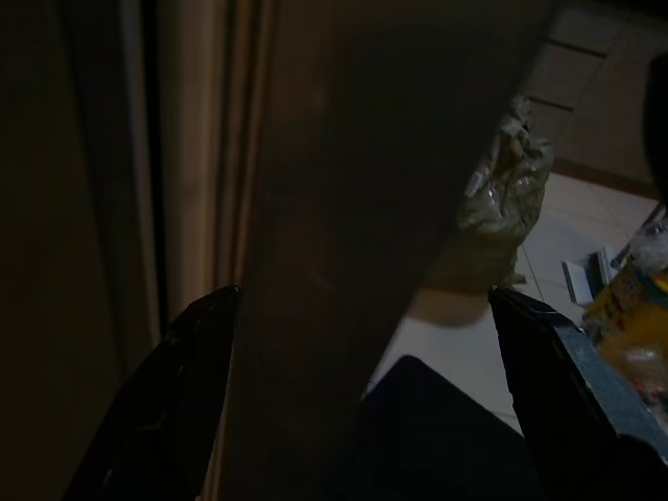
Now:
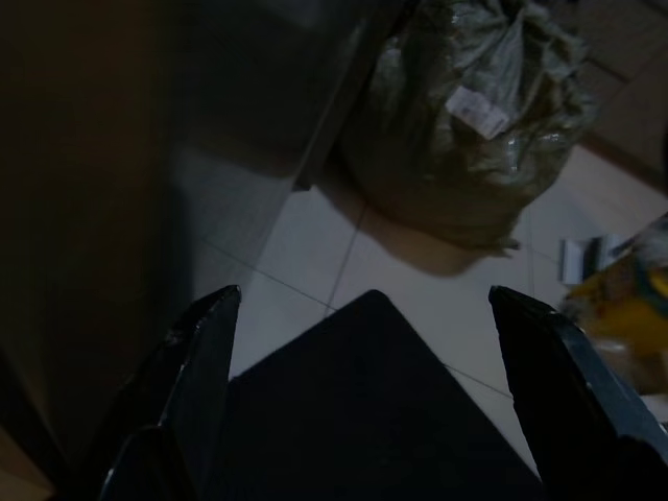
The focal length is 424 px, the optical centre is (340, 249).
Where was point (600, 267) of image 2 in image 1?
[606, 281]
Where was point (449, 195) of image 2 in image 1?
[449, 252]
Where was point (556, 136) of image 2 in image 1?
[527, 179]
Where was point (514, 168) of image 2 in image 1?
[499, 215]
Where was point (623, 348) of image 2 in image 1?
[654, 354]
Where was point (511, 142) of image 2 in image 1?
[491, 193]
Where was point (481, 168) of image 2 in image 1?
[471, 222]
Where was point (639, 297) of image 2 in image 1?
[651, 302]
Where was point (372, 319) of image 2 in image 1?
[411, 384]
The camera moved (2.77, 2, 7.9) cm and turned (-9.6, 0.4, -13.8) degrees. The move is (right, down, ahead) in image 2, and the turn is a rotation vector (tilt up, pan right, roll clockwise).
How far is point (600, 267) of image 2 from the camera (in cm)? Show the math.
Match in image 1: (606, 281)
Lens distortion: small
With the camera's turn undone = (606, 281) rotated by (9.6, -0.4, 13.8) degrees = (592, 272)
Shift in x = 592 − 600 = -8 px, too small to triangulate
Estimated depth ≈ 127.9 cm
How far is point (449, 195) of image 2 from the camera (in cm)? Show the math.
Match in image 1: (449, 252)
Lens distortion: small
With the camera's turn undone = (449, 252) rotated by (9.6, -0.4, 13.8) degrees = (451, 207)
Shift in y = 207 − 195 = 12 px
Pixels from centre = 207 − 249 = -42 px
Depth = (focal length × move down − pixels from centre × move ahead) ÷ shift = (424 × 2 − (-42) × 7.9) ÷ 12 = (848 − (-331.8)) ÷ 12 = 1179.8 ÷ 12 = 98.3 cm
